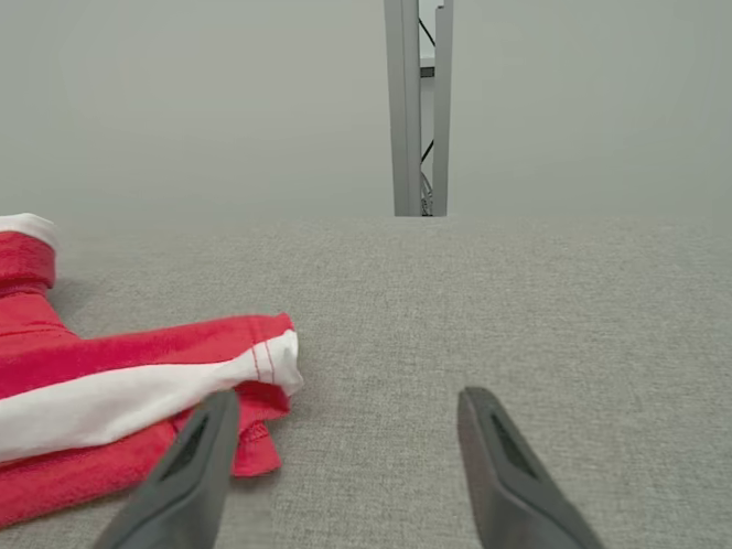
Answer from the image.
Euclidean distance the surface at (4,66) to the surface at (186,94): 23.4 centimeters
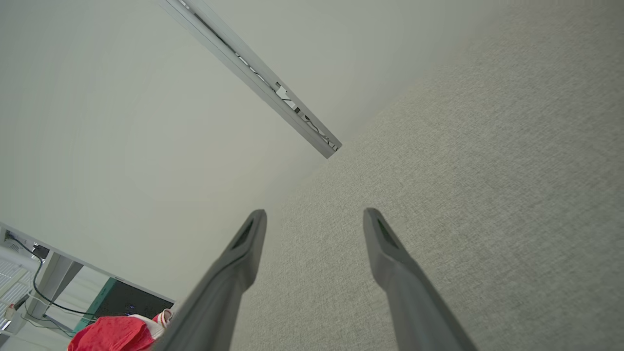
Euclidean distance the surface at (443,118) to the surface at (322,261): 20.4 centimeters
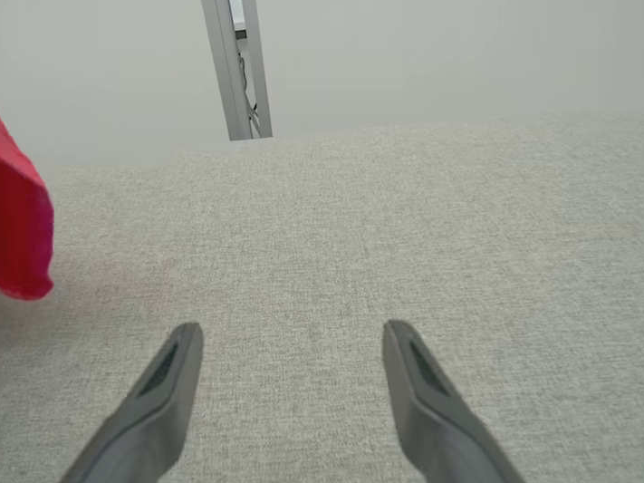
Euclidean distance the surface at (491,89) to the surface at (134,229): 59.1 centimeters
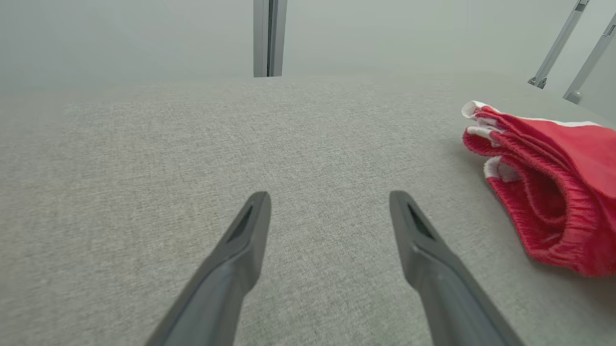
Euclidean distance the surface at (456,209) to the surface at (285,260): 11.6 centimeters
